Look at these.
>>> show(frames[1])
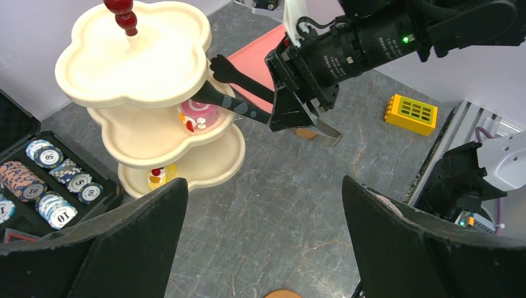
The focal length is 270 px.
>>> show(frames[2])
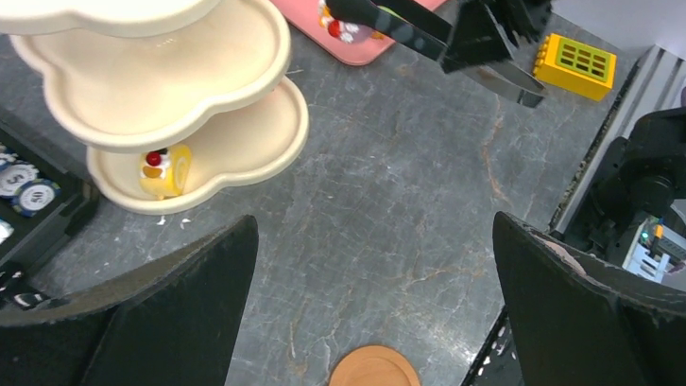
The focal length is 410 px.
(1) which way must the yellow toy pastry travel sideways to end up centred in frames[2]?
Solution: right
